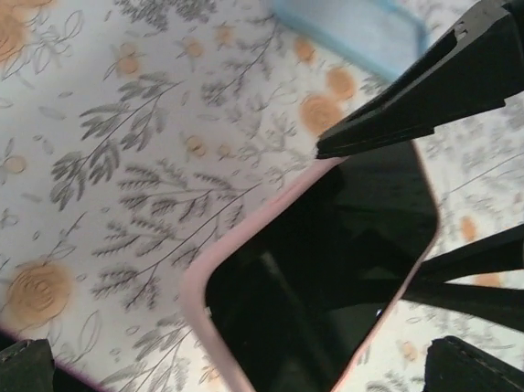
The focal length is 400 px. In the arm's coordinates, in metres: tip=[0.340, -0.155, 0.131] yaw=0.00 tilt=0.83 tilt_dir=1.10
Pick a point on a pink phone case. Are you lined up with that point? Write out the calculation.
Pink phone case: at (197, 274)
Spot straight below the gripper: (135, 347)
Gap right in the image ≈ 0.006 m
Gap up in the image ≈ 0.028 m
Image right, in the arm's axes = (cos(yaw), sin(yaw)) = (cos(0.00), sin(0.00)) = (1.000, 0.000)
Image up, in the arm's axes = (-sin(yaw), cos(yaw)) = (0.000, 1.000)
Move = gap right * image right + gap up * image up = 0.006 * (1.000, 0.000) + 0.028 * (0.000, 1.000) = (0.006, 0.028) m
Goal = tip + move = (0.340, -0.155) + (0.006, 0.028) = (0.346, -0.127) m
Distance to move = sqrt(0.006^2 + 0.028^2) = 0.029 m
Lined up (within 0.02 m)? 0.029 >= 0.02, so no
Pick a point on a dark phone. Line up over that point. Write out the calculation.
Dark phone: at (300, 292)
Spot straight below the gripper: (135, 347)
Gap right in the image ≈ 0.056 m
Gap up in the image ≈ 0.023 m
Image right, in the arm's axes = (cos(yaw), sin(yaw)) = (cos(0.00), sin(0.00)) = (1.000, 0.000)
Image up, in the arm's axes = (-sin(yaw), cos(yaw)) = (0.000, 1.000)
Move = gap right * image right + gap up * image up = 0.056 * (1.000, 0.000) + 0.023 * (0.000, 1.000) = (0.056, 0.023) m
Goal = tip + move = (0.340, -0.155) + (0.056, 0.023) = (0.396, -0.132) m
Distance to move = sqrt(0.056^2 + 0.023^2) = 0.061 m
Lined up before the move (within 0.02 m)? 0.061 >= 0.02, so no
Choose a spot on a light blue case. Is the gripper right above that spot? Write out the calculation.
Light blue case: at (367, 29)
Spot straight below the gripper: (135, 347)
Gap right in the image ≈ 0.182 m
Gap up in the image ≈ 0.254 m
Image right, in the arm's axes = (cos(yaw), sin(yaw)) = (cos(0.00), sin(0.00)) = (1.000, 0.000)
Image up, in the arm's axes = (-sin(yaw), cos(yaw)) = (0.000, 1.000)
Move = gap right * image right + gap up * image up = 0.182 * (1.000, 0.000) + 0.254 * (0.000, 1.000) = (0.182, 0.254) m
Goal = tip + move = (0.340, -0.155) + (0.182, 0.254) = (0.522, 0.099) m
Distance to move = sqrt(0.182^2 + 0.254^2) = 0.312 m
Lined up (within 0.02 m)? 0.312 >= 0.02, so no
